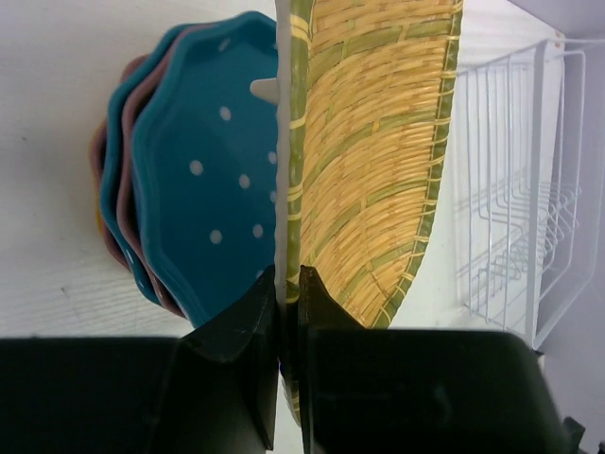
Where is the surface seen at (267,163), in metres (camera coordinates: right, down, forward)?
(-0.022, -0.040, 0.217)

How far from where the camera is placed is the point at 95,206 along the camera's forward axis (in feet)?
0.767

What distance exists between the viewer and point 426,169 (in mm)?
226

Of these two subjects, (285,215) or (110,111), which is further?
(110,111)

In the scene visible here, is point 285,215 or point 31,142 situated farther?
point 31,142

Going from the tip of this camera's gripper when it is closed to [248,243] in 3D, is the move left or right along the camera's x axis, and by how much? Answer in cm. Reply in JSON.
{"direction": "left", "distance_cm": 2.6}

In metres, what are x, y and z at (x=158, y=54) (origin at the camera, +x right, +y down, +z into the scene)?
(-0.067, -0.081, 0.167)

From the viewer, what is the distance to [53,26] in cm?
20.7

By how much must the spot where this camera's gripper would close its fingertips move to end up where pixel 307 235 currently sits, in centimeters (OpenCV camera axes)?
(0.7, -1.5, 1.6)

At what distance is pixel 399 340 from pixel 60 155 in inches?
9.72

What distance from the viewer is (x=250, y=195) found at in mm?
208

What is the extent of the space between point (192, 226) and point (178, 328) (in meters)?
0.137

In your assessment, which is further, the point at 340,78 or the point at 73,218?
the point at 73,218

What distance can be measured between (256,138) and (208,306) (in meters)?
0.096

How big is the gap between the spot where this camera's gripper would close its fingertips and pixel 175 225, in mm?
61

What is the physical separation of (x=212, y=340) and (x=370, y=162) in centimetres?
14.9

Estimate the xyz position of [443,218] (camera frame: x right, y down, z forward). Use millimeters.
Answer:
(196, -20, 522)

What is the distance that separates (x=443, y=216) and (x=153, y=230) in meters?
0.446

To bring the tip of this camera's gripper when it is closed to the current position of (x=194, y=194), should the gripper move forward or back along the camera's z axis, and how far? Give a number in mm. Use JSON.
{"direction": "forward", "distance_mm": 29}

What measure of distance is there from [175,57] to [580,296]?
0.989m

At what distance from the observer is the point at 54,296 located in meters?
0.226

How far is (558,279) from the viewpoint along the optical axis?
0.864 m

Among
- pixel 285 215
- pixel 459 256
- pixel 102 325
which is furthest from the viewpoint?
pixel 459 256

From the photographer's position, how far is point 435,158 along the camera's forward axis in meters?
0.224

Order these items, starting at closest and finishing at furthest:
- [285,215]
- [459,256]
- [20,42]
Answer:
1. [285,215]
2. [20,42]
3. [459,256]

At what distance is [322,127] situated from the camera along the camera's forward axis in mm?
157

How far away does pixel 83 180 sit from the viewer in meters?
0.228
